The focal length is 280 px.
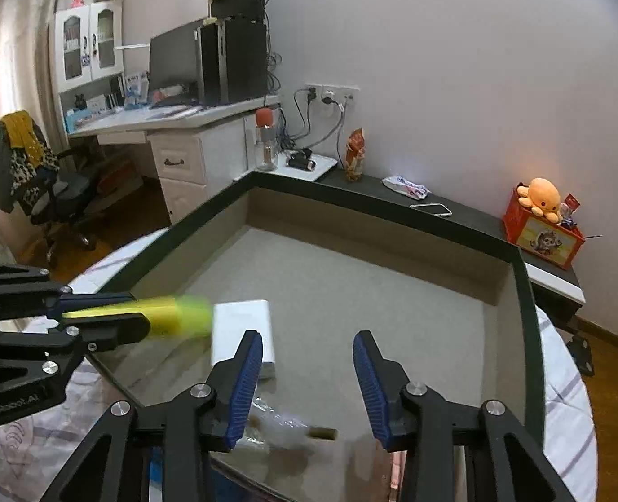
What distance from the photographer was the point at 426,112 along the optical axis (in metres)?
0.934

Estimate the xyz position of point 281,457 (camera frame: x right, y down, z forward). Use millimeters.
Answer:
(-15, 114, 123)

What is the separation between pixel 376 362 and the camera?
89mm

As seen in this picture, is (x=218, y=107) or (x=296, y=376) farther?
(x=218, y=107)

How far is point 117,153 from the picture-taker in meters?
1.744

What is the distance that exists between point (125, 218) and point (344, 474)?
204.7cm

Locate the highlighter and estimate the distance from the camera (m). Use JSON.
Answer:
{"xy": [168, 316], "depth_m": 0.148}

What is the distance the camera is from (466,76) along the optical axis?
765 millimetres

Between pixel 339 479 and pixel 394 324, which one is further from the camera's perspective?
pixel 394 324

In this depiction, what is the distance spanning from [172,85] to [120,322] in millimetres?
1541

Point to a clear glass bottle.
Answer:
[284, 424]

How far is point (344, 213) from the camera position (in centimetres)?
26.1

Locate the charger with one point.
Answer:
(244,325)

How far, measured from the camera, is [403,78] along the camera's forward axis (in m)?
0.895

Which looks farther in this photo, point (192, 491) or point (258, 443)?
point (258, 443)

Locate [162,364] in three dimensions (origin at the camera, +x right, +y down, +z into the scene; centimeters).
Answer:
(-10.4, 7.8, 16.4)

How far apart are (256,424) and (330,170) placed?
3.788 feet

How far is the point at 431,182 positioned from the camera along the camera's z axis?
1088mm

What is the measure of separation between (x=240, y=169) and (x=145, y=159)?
1.405 m

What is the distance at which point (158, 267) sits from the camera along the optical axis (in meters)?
0.193
